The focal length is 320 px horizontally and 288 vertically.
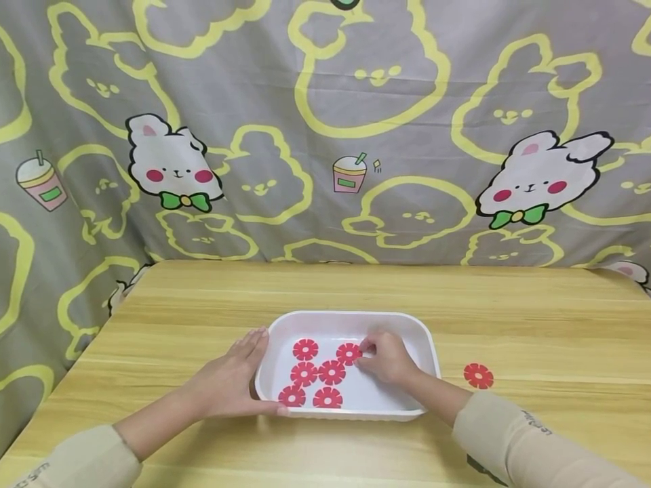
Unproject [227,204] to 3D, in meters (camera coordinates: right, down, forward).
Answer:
(-0.180, -0.080, 0.585)

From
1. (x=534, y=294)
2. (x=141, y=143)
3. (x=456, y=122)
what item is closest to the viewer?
(x=456, y=122)

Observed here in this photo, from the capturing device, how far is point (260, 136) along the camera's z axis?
48.4 cm

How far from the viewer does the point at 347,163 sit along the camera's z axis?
19.50 inches

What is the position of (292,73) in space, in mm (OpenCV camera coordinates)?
(-43, -248, 416)

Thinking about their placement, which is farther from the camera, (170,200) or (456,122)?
(170,200)

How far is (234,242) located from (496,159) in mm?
508

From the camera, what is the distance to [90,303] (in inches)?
21.41

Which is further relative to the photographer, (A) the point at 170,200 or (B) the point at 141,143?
(A) the point at 170,200

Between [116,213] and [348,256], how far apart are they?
0.462 m

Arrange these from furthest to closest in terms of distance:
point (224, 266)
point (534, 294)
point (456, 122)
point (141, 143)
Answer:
point (224, 266)
point (534, 294)
point (141, 143)
point (456, 122)

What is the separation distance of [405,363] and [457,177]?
327 millimetres

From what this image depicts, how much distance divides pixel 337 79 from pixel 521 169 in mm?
333

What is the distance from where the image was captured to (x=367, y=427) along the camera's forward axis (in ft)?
1.376

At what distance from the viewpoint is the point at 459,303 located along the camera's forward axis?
57.4 cm

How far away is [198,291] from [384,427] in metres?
0.428

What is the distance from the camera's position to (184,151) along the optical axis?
515 mm

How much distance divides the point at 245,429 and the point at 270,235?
35.7 cm

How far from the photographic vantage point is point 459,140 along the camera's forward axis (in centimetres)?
46.0

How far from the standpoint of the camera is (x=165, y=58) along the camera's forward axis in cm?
41.2

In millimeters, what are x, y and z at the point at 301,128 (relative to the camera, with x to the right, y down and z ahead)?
(-35, -189, 466)

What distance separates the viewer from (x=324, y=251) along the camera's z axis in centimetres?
65.5
